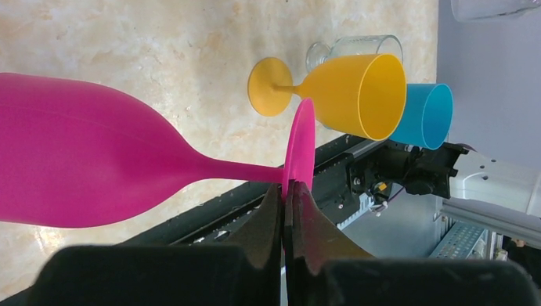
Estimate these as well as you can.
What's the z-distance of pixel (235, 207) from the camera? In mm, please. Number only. 445
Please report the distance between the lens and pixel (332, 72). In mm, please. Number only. 319
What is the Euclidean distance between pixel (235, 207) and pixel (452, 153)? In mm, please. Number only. 345
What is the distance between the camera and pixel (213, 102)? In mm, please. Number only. 388
